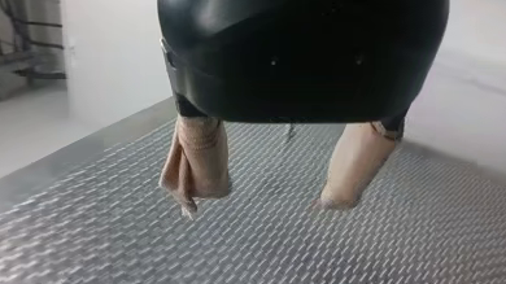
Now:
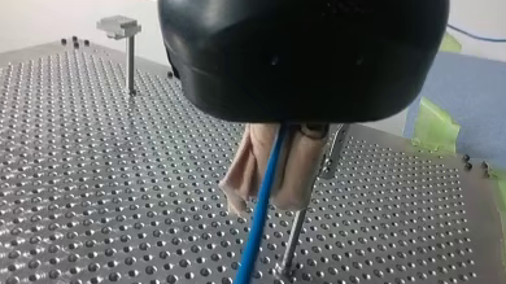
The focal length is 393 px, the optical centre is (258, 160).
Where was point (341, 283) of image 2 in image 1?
out of view
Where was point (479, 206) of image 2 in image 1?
out of view
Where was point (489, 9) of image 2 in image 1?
out of view
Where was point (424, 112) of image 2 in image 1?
out of view
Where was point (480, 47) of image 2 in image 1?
out of view
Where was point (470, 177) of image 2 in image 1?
out of view
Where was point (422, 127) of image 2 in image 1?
out of view
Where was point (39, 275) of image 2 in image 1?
out of view
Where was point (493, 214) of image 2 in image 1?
out of view
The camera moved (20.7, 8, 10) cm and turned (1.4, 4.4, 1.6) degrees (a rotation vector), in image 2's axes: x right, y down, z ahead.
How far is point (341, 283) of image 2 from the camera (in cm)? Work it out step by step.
Match in image 1: out of view, so can't triangulate
Depth ≈ 35.8 cm
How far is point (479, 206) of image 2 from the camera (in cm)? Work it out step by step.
Match in image 1: out of view, so can't triangulate
Depth ≈ 51.1 cm
